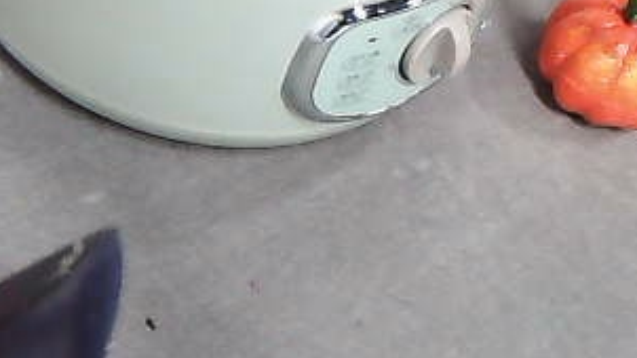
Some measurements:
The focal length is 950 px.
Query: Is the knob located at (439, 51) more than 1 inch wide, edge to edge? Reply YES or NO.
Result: YES
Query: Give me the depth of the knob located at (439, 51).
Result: 15.9 inches
